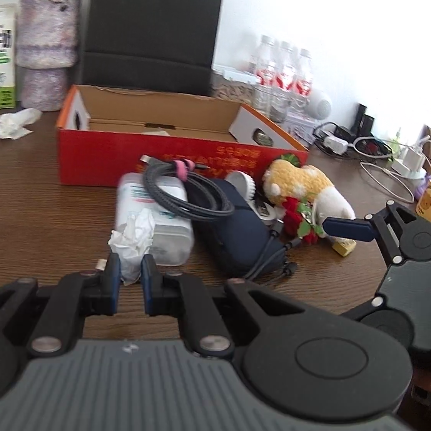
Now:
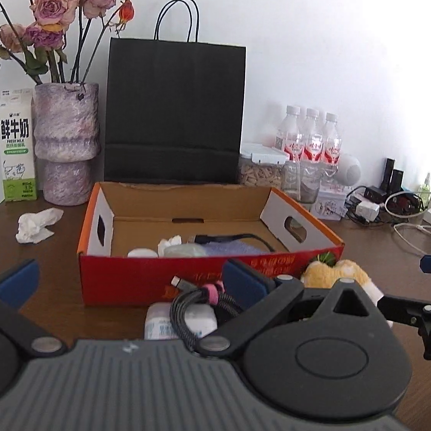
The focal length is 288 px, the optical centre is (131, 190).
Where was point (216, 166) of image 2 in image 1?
[189, 78]
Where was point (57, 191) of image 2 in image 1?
[36, 97]
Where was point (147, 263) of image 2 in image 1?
[121, 138]
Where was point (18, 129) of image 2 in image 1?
[0, 40]
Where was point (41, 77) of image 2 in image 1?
out of view
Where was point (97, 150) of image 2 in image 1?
[76, 59]
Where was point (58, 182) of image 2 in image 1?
[36, 88]
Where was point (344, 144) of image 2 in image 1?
[316, 80]
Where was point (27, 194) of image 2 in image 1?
[6, 103]
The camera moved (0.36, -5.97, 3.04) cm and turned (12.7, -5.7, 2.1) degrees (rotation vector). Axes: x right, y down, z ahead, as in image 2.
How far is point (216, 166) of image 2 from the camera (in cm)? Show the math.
In image 1: (189, 78)
Lens distortion: too large to triangulate
Depth ~ 52.8 cm
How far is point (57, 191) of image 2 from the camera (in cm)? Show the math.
In image 1: (36, 97)
Lens distortion: too large to triangulate
Depth ~ 56.4 cm
